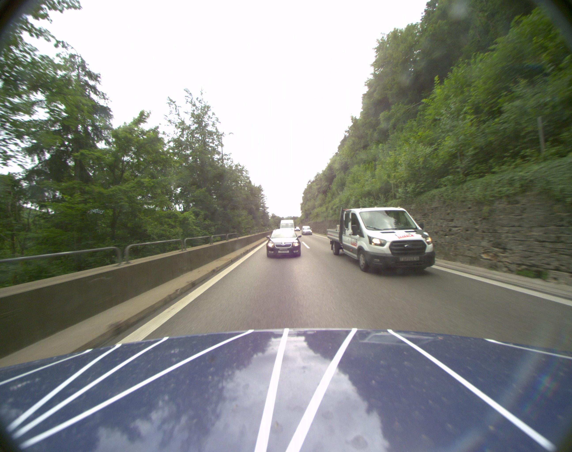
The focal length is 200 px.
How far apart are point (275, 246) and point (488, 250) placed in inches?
301

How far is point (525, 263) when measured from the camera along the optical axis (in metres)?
5.13

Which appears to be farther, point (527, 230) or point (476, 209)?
point (476, 209)

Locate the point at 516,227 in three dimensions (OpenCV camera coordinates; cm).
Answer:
(630, -2, 551)

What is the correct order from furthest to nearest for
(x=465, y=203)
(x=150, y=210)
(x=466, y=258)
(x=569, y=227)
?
1. (x=150, y=210)
2. (x=465, y=203)
3. (x=466, y=258)
4. (x=569, y=227)

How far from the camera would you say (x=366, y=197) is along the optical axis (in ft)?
58.3

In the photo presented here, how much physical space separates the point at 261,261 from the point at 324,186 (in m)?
55.5

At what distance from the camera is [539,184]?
5141mm

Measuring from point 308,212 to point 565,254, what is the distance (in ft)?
241

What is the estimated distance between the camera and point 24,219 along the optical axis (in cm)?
1504

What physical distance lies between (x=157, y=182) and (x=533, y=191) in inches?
594

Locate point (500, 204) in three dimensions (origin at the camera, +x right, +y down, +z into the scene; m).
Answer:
(6.46, -0.71, 6.07)

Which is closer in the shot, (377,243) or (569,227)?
(569,227)

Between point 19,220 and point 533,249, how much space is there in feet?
82.6

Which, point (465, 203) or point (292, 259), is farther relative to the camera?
point (292, 259)

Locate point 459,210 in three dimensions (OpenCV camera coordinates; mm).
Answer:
(6469, -654, 7554)

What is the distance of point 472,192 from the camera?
7.10 meters

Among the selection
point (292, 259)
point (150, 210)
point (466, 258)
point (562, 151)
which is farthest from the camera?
point (150, 210)

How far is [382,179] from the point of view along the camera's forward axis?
14810 mm

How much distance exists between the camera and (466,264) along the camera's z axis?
6.69 metres

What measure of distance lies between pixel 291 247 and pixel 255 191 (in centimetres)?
5256

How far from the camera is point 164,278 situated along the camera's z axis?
17.4ft

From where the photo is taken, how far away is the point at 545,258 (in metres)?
4.73
